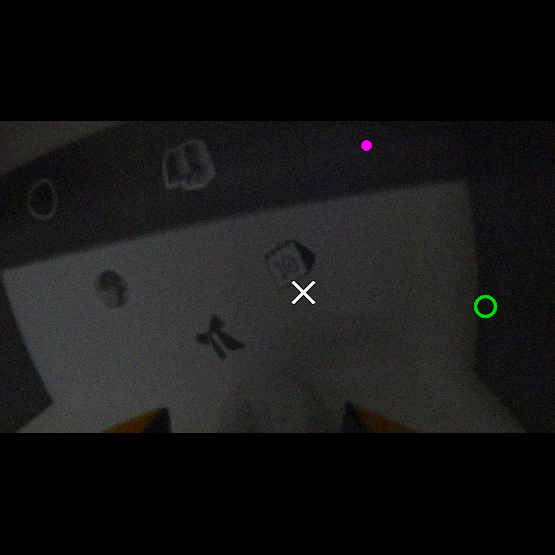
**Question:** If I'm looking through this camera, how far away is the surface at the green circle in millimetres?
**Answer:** 257 millimetres

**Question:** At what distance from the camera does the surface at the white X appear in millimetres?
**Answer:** 278 millimetres

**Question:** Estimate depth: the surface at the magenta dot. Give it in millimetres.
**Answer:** 246 millimetres

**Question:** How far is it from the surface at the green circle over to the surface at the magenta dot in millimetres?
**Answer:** 186 millimetres

